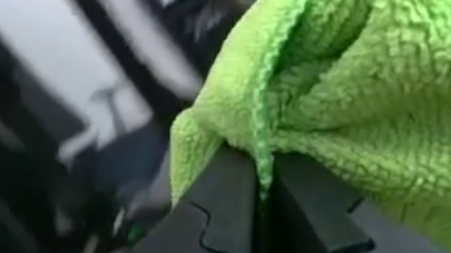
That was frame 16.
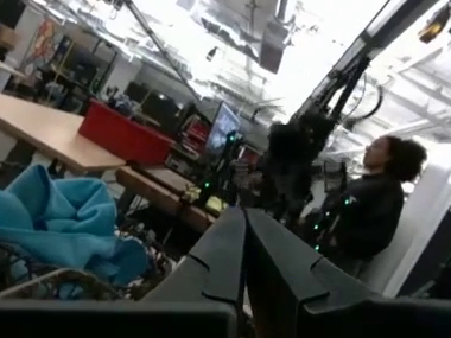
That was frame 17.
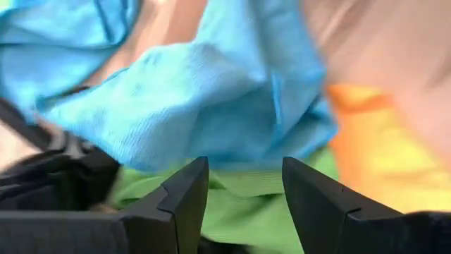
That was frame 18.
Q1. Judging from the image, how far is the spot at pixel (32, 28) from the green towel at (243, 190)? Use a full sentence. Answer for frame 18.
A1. Measured in 3D, the distance from the spot at pixel (32, 28) to the green towel at (243, 190) is 30.5 centimetres.

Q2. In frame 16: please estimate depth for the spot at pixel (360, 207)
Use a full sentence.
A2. The camera is separated from the spot at pixel (360, 207) by 7.4 centimetres.

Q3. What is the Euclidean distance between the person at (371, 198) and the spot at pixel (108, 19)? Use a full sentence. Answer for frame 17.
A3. The person at (371, 198) and the spot at pixel (108, 19) sit about 467.8 centimetres from each other.

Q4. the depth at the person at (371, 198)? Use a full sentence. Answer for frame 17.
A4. Along the camera's viewing axis, the person at (371, 198) is 224.3 centimetres out.

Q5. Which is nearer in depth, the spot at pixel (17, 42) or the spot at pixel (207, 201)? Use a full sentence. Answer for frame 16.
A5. Checking the spot at pixel (17, 42) against the spot at pixel (207, 201), the one with less depth is the spot at pixel (207, 201).

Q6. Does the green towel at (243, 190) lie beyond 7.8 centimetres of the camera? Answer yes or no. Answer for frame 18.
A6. yes

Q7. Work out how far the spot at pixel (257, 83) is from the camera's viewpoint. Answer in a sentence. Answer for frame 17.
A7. The distance between the camera and the spot at pixel (257, 83) comes out to 547.5 centimetres.

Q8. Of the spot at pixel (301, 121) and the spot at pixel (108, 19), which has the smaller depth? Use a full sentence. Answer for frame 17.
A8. Between the spot at pixel (301, 121) and the spot at pixel (108, 19), the one that comes first in depth is the spot at pixel (301, 121).

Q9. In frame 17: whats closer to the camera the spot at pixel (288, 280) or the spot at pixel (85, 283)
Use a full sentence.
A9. Comparing how far the spot at pixel (288, 280) and the spot at pixel (85, 283) are from the camera, the nearer is the spot at pixel (288, 280).

